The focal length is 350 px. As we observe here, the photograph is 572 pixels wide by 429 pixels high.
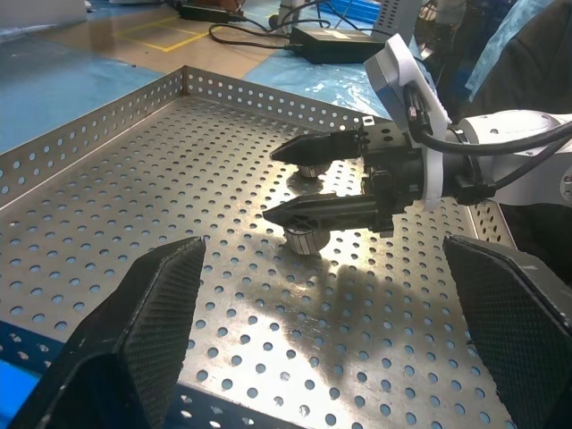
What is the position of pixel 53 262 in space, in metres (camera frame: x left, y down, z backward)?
(0.156, 0.030, -0.235)

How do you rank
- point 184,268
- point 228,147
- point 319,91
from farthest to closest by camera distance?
point 319,91
point 228,147
point 184,268

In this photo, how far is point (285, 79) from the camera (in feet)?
1.993

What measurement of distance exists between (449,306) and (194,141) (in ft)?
0.994

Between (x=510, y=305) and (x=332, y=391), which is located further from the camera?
(x=332, y=391)

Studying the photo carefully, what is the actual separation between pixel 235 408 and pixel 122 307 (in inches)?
4.39

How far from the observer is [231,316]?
22.3 centimetres

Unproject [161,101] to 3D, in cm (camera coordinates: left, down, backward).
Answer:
(15.9, -15.0, -44.9)

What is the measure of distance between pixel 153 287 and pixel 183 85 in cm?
48.1

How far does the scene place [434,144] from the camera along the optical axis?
0.196 meters

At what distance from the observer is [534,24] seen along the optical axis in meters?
0.552

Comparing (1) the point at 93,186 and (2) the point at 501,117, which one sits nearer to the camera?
(2) the point at 501,117

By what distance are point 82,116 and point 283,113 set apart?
24.8 cm

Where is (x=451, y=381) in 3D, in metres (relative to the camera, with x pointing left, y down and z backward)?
(-0.101, 0.099, -0.211)

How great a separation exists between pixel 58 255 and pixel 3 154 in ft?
0.298

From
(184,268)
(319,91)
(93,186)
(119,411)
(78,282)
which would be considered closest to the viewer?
(119,411)

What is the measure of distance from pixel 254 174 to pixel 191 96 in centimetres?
20.8

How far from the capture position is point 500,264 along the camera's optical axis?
0.077m

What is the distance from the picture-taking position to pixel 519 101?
0.565m

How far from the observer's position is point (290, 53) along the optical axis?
2.474 ft

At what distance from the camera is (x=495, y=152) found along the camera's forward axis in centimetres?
18.1

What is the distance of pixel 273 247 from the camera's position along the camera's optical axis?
0.279m

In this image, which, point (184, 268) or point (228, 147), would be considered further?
point (228, 147)
